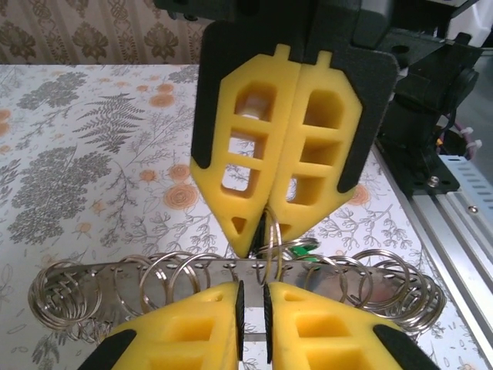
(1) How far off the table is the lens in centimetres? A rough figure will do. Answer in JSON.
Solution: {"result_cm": 26}
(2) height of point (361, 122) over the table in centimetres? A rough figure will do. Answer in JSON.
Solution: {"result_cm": 21}
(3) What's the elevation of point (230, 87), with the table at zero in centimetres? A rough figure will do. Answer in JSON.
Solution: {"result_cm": 22}
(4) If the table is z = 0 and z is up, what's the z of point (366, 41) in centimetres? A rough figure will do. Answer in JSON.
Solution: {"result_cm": 23}
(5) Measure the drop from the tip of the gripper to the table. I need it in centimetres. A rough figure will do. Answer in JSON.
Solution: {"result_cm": 17}
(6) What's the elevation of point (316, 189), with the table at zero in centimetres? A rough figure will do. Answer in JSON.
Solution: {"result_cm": 19}
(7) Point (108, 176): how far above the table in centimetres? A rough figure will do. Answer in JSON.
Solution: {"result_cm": 0}
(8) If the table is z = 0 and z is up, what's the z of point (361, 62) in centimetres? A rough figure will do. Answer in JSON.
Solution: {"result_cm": 23}
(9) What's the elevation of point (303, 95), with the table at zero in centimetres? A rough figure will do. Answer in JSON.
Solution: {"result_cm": 22}
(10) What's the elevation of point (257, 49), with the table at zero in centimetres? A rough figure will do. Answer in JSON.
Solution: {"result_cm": 23}
